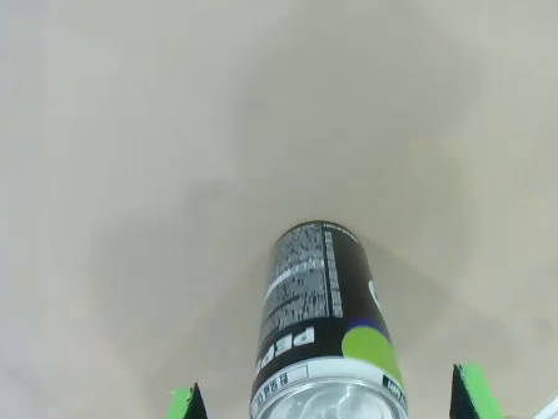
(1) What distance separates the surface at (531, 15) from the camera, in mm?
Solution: 216 millimetres.
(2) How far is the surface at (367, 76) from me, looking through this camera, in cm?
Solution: 23.4 centimetres.
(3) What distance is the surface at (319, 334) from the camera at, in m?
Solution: 0.134 metres.
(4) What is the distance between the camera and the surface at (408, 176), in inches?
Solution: 9.8 inches.
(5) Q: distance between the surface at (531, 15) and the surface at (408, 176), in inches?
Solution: 4.8 inches.
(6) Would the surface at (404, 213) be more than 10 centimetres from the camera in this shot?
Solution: Yes.
